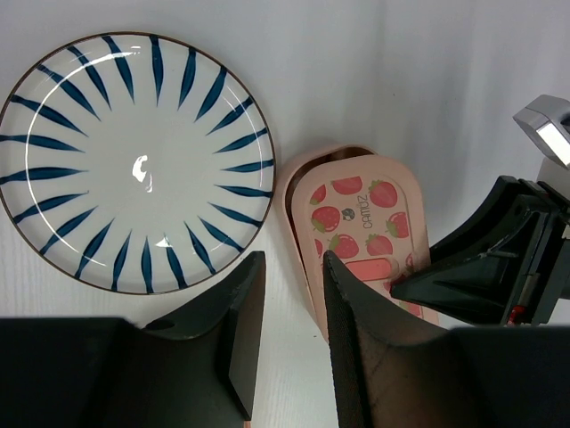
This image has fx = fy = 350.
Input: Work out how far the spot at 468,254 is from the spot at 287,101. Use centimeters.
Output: I'd say 19.3 cm.
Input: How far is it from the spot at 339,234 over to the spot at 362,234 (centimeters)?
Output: Somewhere around 1.8 cm.
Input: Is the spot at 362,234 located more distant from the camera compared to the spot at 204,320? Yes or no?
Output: Yes.
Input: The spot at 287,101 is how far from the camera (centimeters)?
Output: 30.8 cm, roughly.
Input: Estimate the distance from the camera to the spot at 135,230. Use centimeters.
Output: The depth is 28.7 cm.
